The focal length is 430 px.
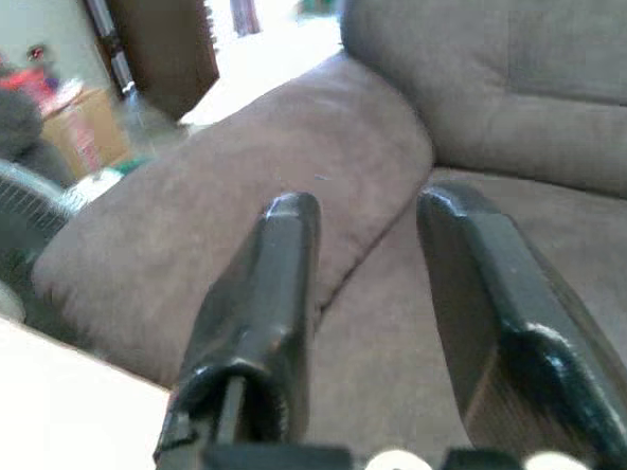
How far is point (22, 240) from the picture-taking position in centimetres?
62.5

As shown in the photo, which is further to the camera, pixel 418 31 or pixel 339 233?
pixel 418 31

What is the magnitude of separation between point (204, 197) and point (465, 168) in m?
0.421

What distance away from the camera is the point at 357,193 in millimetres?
520

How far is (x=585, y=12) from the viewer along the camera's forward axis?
528mm

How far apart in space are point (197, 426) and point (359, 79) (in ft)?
2.163

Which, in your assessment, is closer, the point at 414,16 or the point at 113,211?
the point at 113,211

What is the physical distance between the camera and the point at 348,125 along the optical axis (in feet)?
1.882

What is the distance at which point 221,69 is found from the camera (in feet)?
4.146

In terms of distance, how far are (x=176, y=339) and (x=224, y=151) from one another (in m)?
0.220

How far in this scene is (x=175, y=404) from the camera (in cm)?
6.5

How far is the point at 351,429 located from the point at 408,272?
0.600ft

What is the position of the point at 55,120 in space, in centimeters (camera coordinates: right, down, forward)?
(-58.4, -26.1, 95.9)

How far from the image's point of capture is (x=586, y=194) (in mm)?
587

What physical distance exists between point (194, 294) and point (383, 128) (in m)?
0.369

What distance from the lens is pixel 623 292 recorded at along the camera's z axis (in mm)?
442

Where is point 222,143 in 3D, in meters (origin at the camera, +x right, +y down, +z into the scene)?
(-0.106, -0.109, 0.499)

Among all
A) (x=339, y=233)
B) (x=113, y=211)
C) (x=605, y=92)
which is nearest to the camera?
(x=113, y=211)

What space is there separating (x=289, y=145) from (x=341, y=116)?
0.110m

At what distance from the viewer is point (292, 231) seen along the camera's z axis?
0.247ft

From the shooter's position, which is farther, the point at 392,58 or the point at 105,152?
the point at 105,152

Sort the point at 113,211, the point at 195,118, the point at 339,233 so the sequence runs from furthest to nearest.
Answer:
the point at 195,118 > the point at 339,233 > the point at 113,211

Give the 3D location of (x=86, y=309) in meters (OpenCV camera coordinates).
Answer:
(-0.201, 0.066, 0.380)
